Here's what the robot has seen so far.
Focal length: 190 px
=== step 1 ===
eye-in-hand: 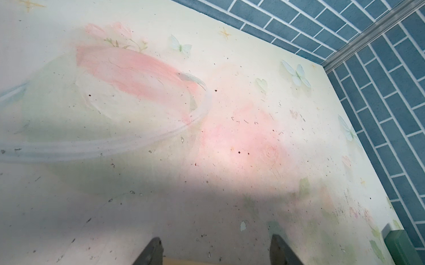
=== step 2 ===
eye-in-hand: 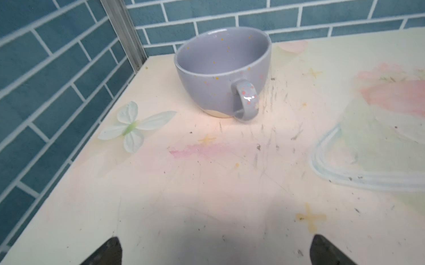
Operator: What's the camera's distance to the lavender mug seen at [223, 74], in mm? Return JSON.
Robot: {"result_mm": 193}
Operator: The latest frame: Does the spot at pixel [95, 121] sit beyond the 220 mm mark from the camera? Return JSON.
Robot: {"result": true}
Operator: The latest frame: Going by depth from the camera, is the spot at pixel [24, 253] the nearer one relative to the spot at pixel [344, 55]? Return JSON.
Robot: {"result": true}
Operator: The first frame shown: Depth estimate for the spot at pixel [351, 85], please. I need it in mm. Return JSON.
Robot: {"result_mm": 691}
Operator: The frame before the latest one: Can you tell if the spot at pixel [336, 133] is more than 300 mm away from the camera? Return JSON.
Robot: {"result": true}
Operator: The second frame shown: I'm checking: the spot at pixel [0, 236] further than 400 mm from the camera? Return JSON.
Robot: {"result": false}
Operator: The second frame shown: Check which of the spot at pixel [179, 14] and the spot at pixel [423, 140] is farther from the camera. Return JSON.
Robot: {"result": "spot at pixel [179, 14]"}
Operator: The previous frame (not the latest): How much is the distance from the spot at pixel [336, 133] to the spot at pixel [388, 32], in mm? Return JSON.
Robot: {"result_mm": 377}
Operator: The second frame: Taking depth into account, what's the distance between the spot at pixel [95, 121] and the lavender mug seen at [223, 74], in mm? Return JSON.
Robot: {"result_mm": 311}
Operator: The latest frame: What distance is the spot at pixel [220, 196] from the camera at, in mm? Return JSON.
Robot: {"result_mm": 194}
